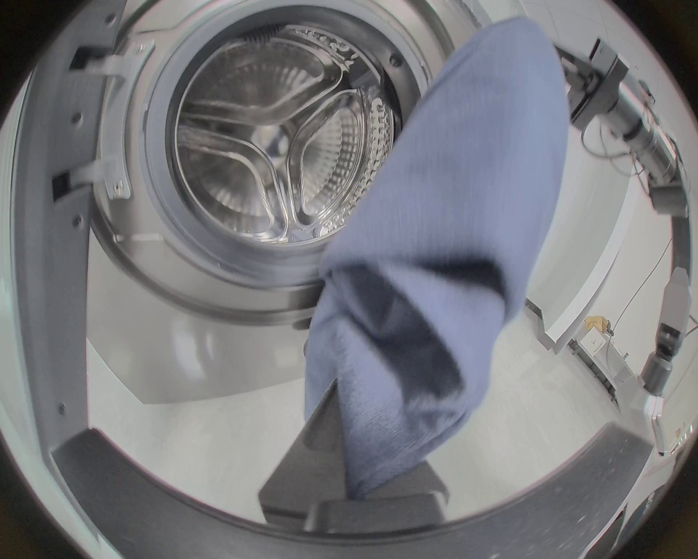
Estimate how far pixel [315, 127] lies from pixel [255, 307] in the physical scene. I need it in mm. No need to be exact. 423
Pixel [193, 166] is how far from pixel [311, 173]? I need it in mm. No need to be exact. 281
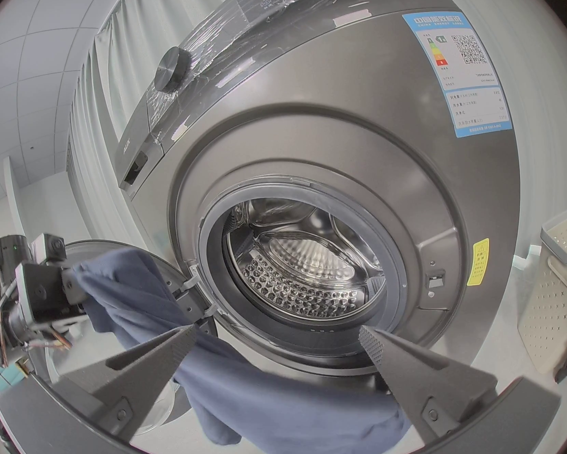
Estimate how far pixel [170, 250] lies from pixel [199, 321] in the physical scene. I need it in mm. No need to be exact. 162
Pixel [381, 151] is how far from pixel [198, 251]? I need it in mm. No need to be exact. 294
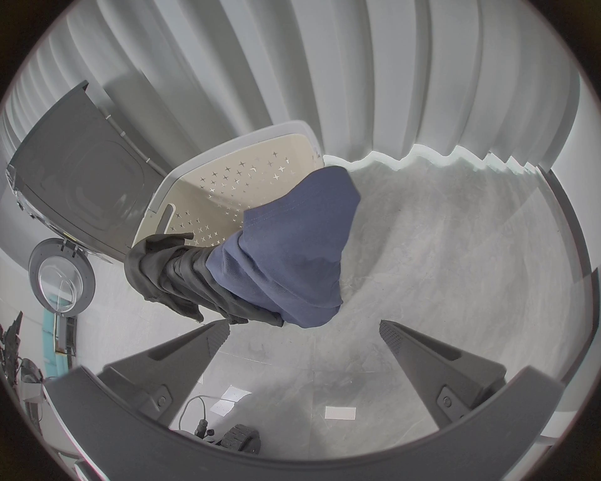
Estimate how far pixel [233, 183] lies from pixel [419, 237] in the physical scene. I need it in mm. No need to be exact. 576
Pixel [361, 315] is how far from pixel [394, 230]? I need it in mm. No need to be exact. 290
